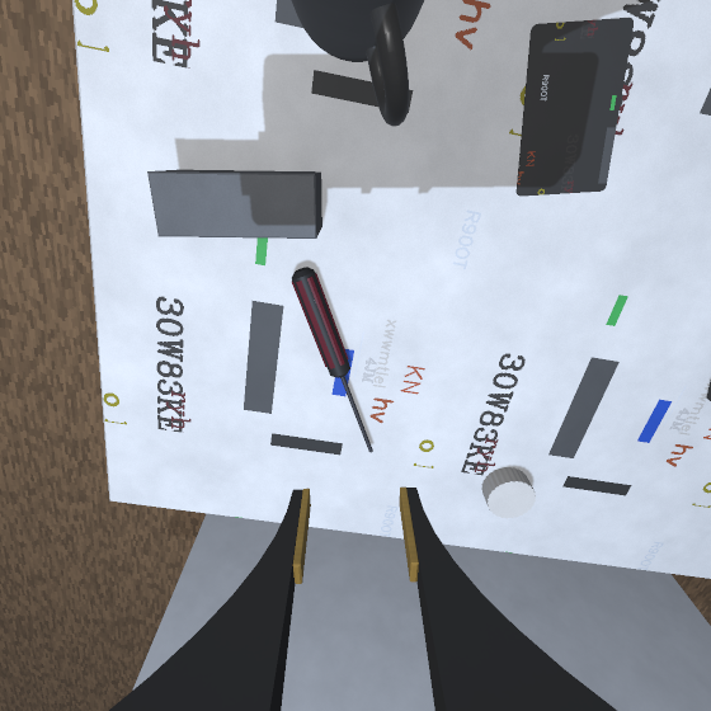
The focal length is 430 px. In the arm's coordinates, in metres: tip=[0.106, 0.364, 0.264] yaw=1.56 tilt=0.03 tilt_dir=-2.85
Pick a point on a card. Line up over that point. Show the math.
Card: pixel (571, 104)
Going straight down, the gripper lands at: (354, 290)
Gap right in the image ≈ 0.123 m
Gap up in the image ≈ 0.107 m
Image right, in the arm's axes = (cos(yaw), sin(yaw)) = (cos(1.56), sin(1.56)) = (0.011, 1.000)
Image up, in the arm's axes = (-sin(yaw), cos(yaw)) = (-1.000, 0.011)
Move = gap right × image right + gap up × image up = 0.123 × (0.011, 1.000) + 0.107 × (-1.000, 0.011) = (-0.106, 0.124) m
New position = tip + move = (0.106, 0.364) + (-0.106, 0.124) = (0.000, 0.488) m
Distance to move = √((-0.106)² + 0.124²) = 0.163 m
Lined up before moving (within 0.02 m)? 0.163 ≥ 0.02, so no
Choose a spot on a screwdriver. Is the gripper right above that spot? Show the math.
Screwdriver: pixel (325, 332)
Going straight down, the gripper lands at: (354, 290)
Gap right in the image ≈ -0.020 m
Gap up in the image ≈ -0.023 m
Image right, in the arm's axes = (cos(yaw), sin(yaw)) = (cos(1.56), sin(1.56)) = (0.011, 1.000)
Image up, in the arm's axes = (-sin(yaw), cos(yaw)) = (-1.000, 0.011)
Move = gap right × image right + gap up × image up = -0.020 × (0.011, 1.000) + (-0.023) × (-1.000, 0.011) = (0.023, -0.020) m
New position = tip + move = (0.106, 0.364) + (0.023, -0.020) = (0.129, 0.344) m
Distance to move = √(0.023² + (-0.020)²) = 0.030 m
Lined up (within 0.02 m)? 0.030 ≥ 0.02, so no
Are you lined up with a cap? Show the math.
Cap: pixel (508, 493)
Going straight down, the gripper lands at: (354, 290)
Gap right in the image ≈ 0.119 m
Gap up in the image ≈ -0.160 m
Image right, in the arm's axes = (cos(yaw), sin(yaw)) = (cos(1.56), sin(1.56)) = (0.011, 1.000)
Image up, in the arm's axes = (-sin(yaw), cos(yaw)) = (-1.000, 0.011)
Move = gap right × image right + gap up × image up = 0.119 × (0.011, 1.000) + (-0.160) × (-1.000, 0.011) = (0.161, 0.117) m
New position = tip + move = (0.106, 0.364) + (0.161, 0.117) = (0.267, 0.481) m
Distance to move = √(0.161² + 0.117²) = 0.199 m
Lined up (within 0.02 m)? 0.199 ≥ 0.02, so no
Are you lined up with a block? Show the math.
Block: pixel (236, 203)
Going straight down, the gripper lands at: (354, 290)
Gap right in the image ≈ -0.061 m
Gap up in the image ≈ 0.059 m
Image right, in the arm's axes = (cos(yaw), sin(yaw)) = (cos(1.56), sin(1.56)) = (0.011, 1.000)
Image up, in the arm's axes = (-sin(yaw), cos(yaw)) = (-1.000, 0.011)
Move = gap right × image right + gap up × image up = -0.061 × (0.011, 1.000) + 0.059 × (-1.000, 0.011) = (-0.060, -0.060) m
New position = tip + move = (0.106, 0.364) + (-0.060, -0.060) = (0.046, 0.304) m
Distance to move = √((-0.060)² + (-0.060)²) = 0.085 m
Lined up (within 0.02 m)? 0.085 ≥ 0.02, so no
